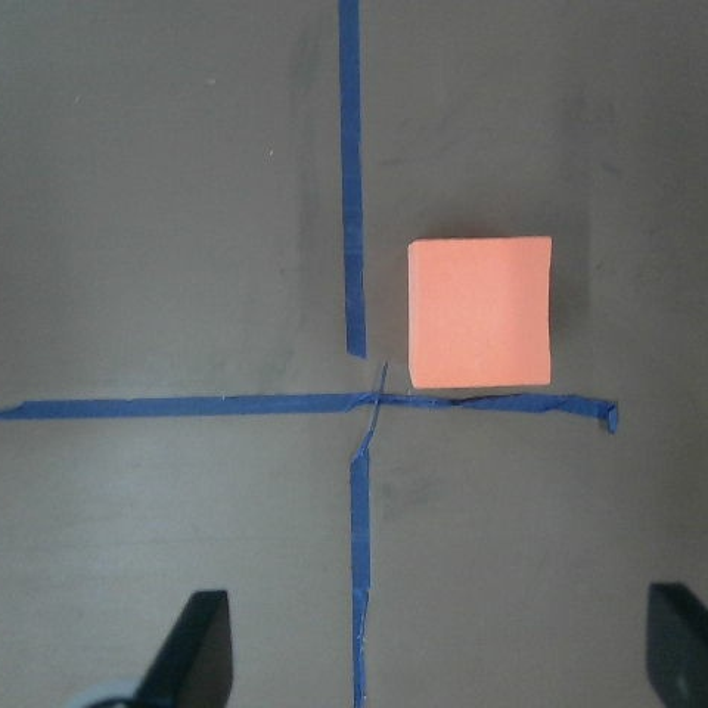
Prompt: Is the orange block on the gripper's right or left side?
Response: Right

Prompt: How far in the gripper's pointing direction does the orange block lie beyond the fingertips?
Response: 5 inches

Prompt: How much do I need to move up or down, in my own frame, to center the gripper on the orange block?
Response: Up by 2 inches

